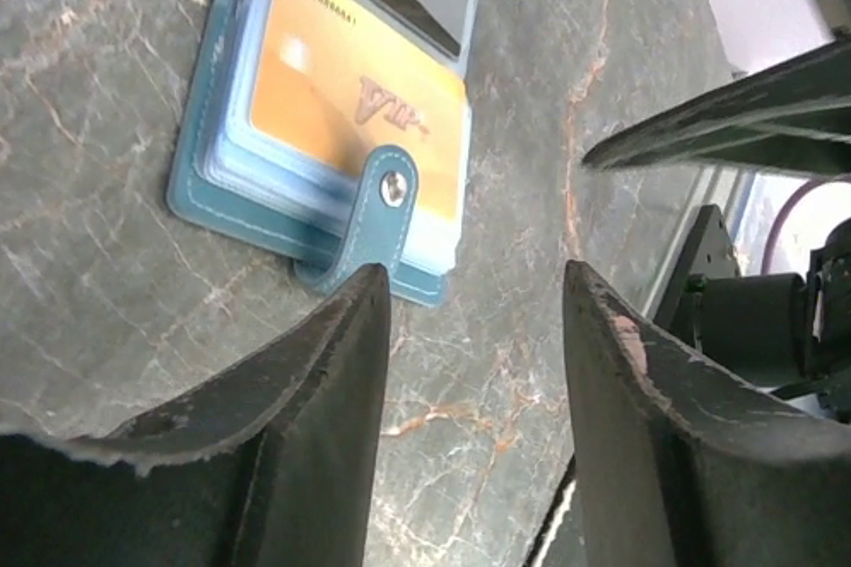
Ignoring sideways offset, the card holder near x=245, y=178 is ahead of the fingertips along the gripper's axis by 4 cm.
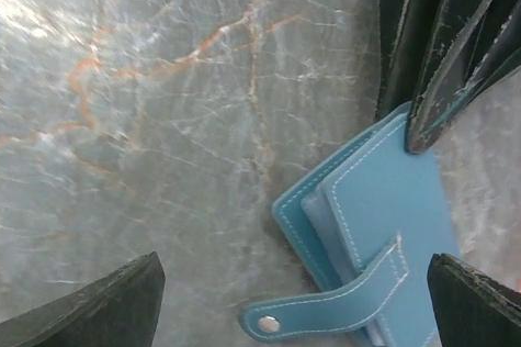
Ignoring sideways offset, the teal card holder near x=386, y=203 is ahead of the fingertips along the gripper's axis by 5 cm.
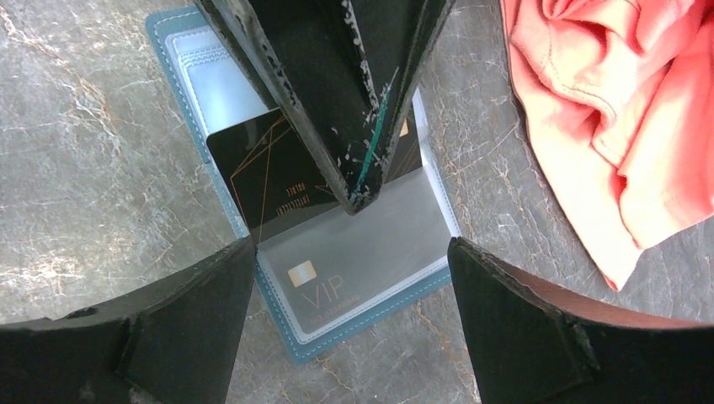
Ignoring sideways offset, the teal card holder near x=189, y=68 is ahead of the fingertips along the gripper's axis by 5 cm.
